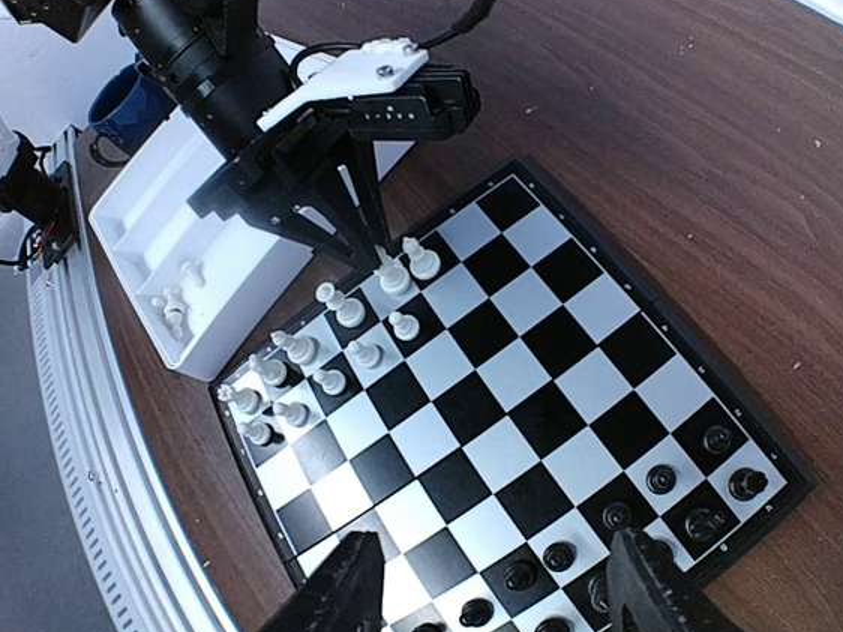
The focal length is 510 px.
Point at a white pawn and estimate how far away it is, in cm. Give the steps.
Pixel: (425, 260)
Endpoints: (416, 239), (429, 277)
Apparent size = √((429 - 416)² + (277 - 239)²) = 40 px
True size ≈ 2.5 cm
Depth = focal length × true size / apparent size = 510 × 2.5 / 40 = 31.9 cm
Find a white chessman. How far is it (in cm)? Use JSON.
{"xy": [348, 309], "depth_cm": 31.8}
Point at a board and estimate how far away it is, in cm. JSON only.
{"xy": [551, 380], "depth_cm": 27.7}
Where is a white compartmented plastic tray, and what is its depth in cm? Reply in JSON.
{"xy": [147, 230], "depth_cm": 41.1}
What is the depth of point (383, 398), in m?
0.29
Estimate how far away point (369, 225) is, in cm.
28.4
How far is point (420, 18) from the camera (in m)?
0.47
